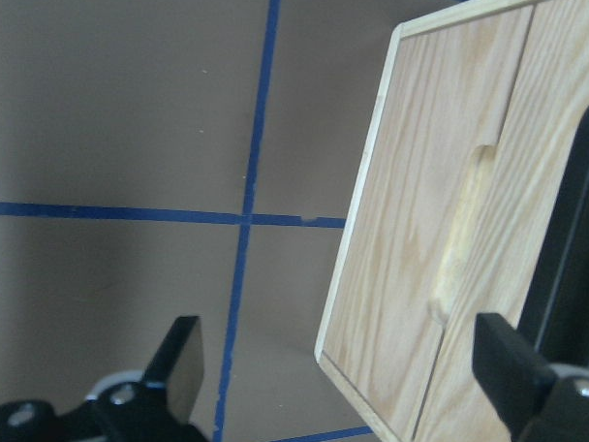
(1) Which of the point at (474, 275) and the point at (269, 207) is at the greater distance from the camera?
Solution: The point at (269, 207).
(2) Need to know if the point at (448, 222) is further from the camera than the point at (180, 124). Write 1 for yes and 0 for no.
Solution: 0
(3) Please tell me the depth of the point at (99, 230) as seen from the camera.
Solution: 363 mm.
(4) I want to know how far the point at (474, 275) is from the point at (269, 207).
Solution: 192 mm.
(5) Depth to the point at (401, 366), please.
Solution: 333 mm.
